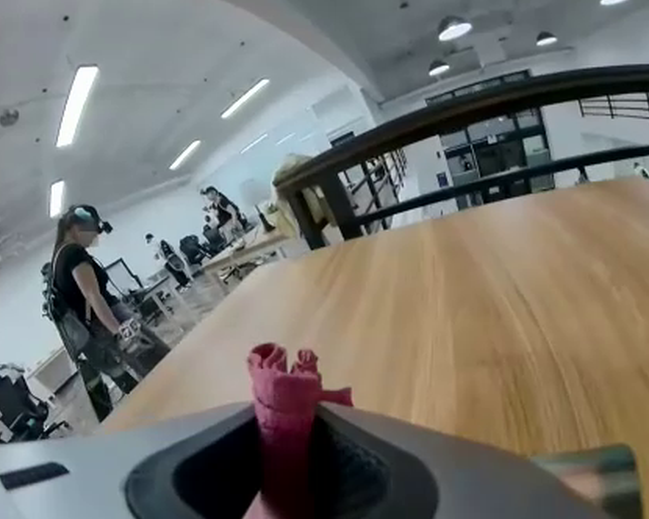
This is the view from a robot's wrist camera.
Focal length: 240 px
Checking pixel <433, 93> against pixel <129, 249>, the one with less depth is pixel <129, 249>.
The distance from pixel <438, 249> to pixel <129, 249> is 5.988 meters.
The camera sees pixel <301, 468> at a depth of 0.077 meters.
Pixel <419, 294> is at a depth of 0.339 meters.
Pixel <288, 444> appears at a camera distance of 0.078 meters.
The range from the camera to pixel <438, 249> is 0.437 meters.
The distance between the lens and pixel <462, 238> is 0.438 meters.
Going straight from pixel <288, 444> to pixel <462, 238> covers 0.472 meters.
